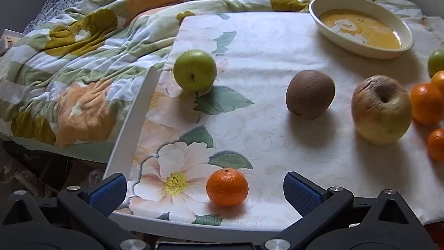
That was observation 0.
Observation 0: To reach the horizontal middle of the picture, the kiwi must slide left.
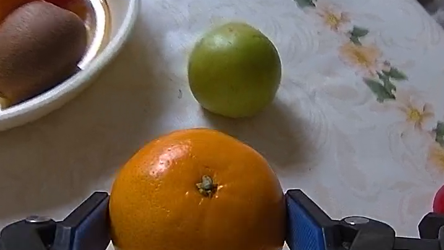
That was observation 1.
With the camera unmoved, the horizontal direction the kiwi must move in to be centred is right.
